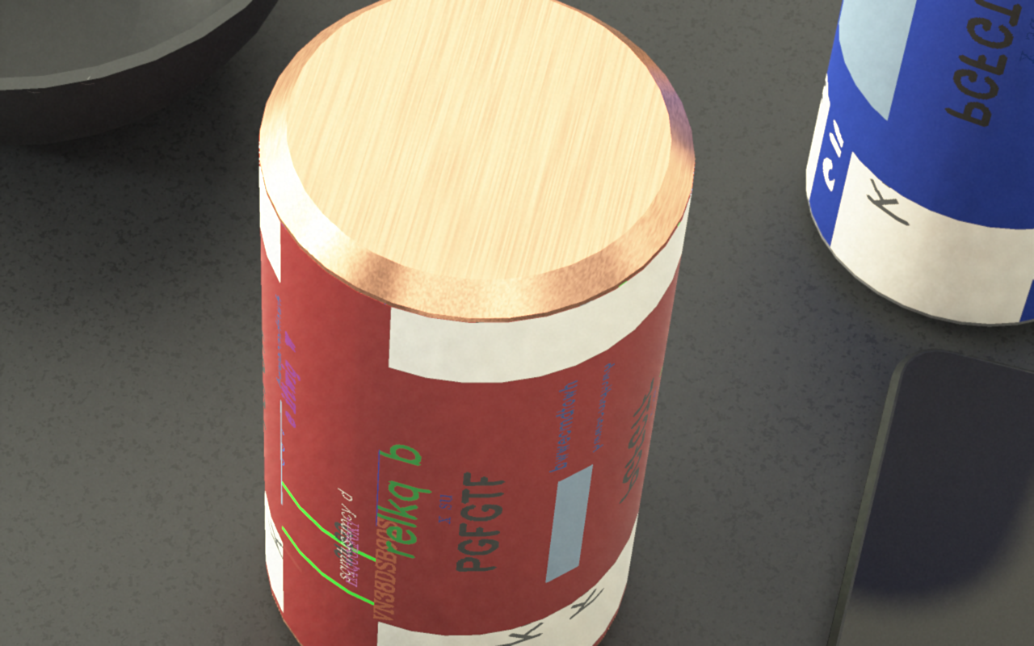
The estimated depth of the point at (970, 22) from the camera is 512 mm.
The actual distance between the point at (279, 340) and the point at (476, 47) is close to 55 mm.
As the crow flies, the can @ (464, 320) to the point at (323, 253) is 23 mm.
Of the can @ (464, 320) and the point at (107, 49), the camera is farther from the point at (107, 49).
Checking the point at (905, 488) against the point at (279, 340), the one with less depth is the point at (279, 340).
